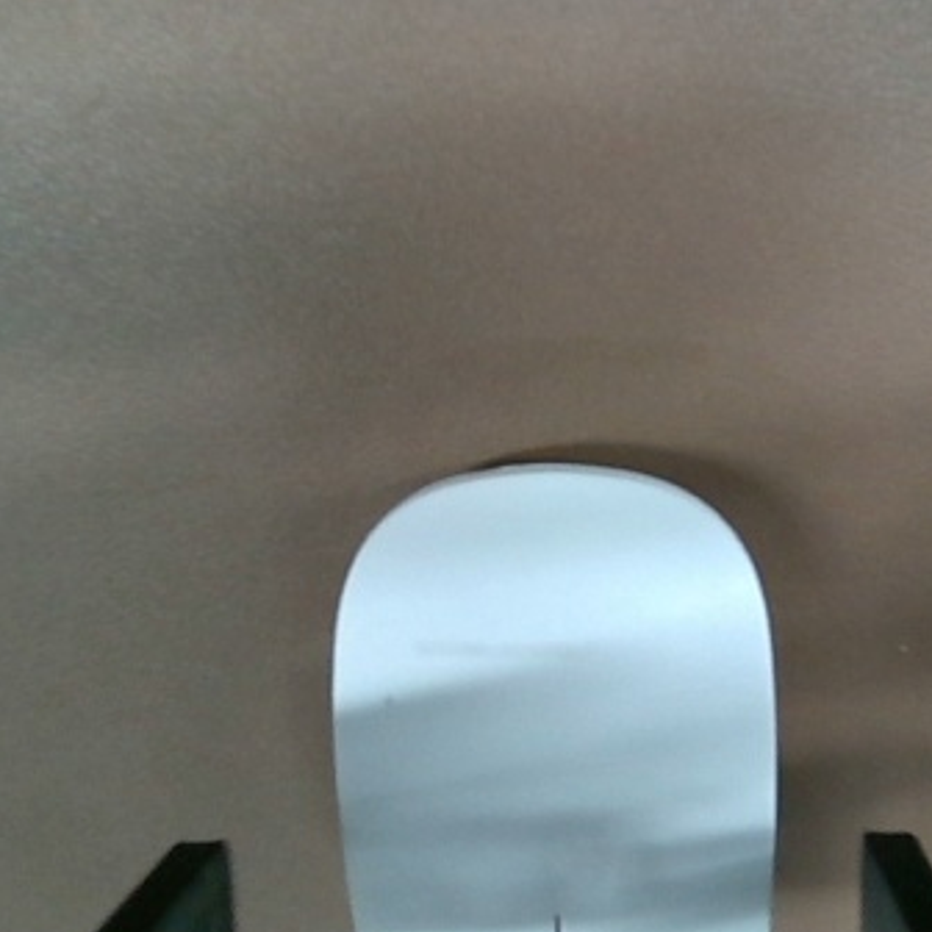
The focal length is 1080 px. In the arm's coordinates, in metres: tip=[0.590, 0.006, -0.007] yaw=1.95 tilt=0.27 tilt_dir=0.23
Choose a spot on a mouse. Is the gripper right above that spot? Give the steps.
Mouse: at (553, 775)
Where the gripper would land: (551, 859)
Offset right in the image ≈ 0.003 m
Offset up in the image ≈ 0.026 m
Image right, in the arm's axes = (cos(yaw), sin(yaw)) = (cos(1.95), sin(1.95)) = (-0.370, 0.929)
Image up, in the arm's axes = (-sin(yaw), cos(yaw)) = (-0.929, -0.370)
Move = offset right × image right + offset up × image up = 0.003 × (-0.370, 0.929) + 0.026 × (-0.929, -0.370) = (-0.025, -0.007) m
Goal = tip + move = (0.590, 0.006) + (-0.025, -0.007) = (0.565, -0.001) m
Length of the move = √((-0.025)² + (-0.007)²) = 0.026 m
Lined up (within 0.02 m)? 0.026 ≥ 0.02, so no
